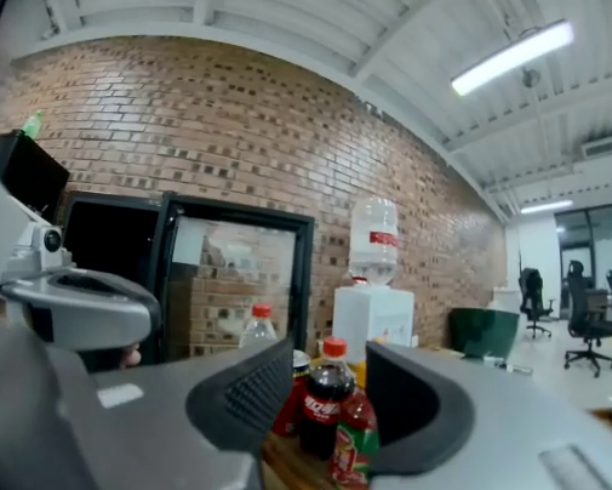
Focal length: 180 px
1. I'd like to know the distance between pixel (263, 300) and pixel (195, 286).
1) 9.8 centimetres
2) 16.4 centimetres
2
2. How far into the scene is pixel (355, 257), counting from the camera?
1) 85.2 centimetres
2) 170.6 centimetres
1
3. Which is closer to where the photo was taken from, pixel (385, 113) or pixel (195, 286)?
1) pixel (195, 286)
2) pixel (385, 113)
1
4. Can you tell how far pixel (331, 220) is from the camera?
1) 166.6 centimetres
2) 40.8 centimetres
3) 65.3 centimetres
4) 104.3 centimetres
4
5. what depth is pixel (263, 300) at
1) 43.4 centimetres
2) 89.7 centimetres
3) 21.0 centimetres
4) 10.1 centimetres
1
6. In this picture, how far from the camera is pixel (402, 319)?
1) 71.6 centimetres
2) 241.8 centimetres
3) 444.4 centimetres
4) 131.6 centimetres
1
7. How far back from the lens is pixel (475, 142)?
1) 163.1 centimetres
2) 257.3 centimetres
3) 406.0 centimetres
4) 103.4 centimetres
1
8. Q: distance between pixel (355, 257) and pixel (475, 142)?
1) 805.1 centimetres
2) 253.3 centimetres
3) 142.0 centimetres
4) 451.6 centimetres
2
